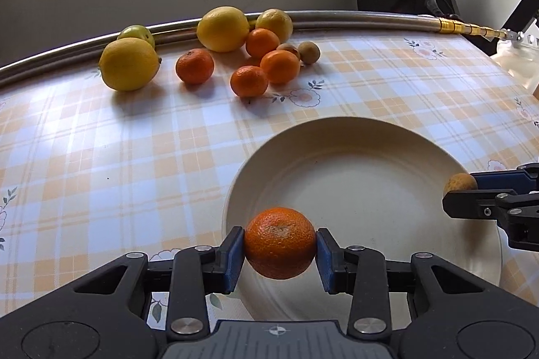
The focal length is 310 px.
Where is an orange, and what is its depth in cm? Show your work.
Position in the image: (280, 239)
Edges: (279, 207), (279, 279)
Span in the image = 279 − 207 = 72 px
True span ≈ 3.4 cm
Distance from the camera = focal length × true span / span in the image = 310 × 3.4 / 72 = 14.6 cm
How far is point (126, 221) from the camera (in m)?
0.20
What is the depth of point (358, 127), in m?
0.25
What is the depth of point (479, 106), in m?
0.33
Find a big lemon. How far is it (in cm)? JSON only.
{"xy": [222, 29], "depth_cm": 32.4}
